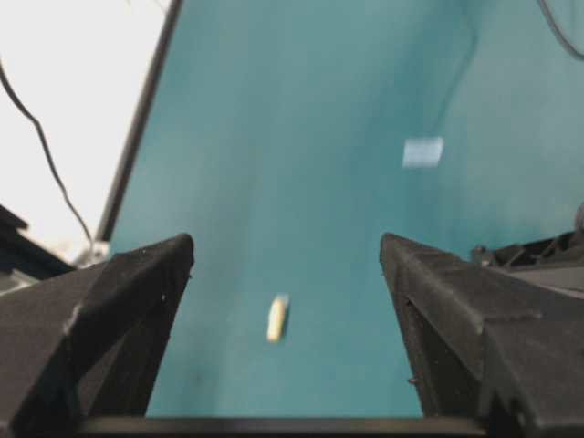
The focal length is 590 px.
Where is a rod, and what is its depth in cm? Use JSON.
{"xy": [278, 318], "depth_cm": 39.7}
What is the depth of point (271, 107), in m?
0.459
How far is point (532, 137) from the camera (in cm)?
42.4
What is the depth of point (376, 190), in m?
0.425
